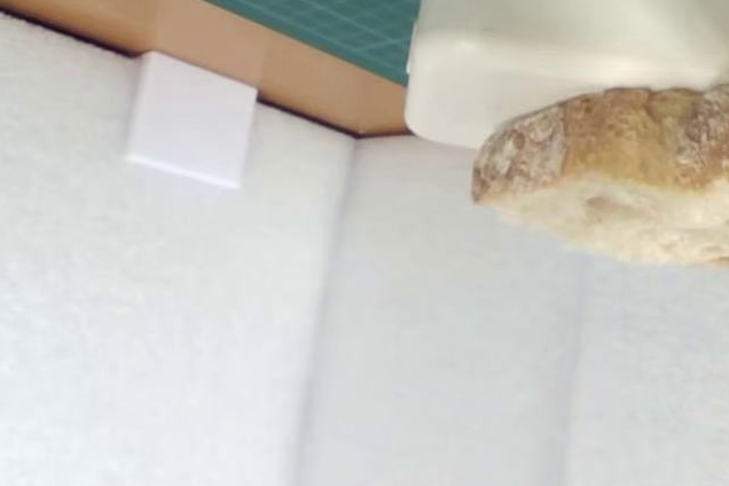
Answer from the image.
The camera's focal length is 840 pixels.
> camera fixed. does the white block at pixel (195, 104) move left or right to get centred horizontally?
right
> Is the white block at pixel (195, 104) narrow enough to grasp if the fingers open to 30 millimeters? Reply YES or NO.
NO
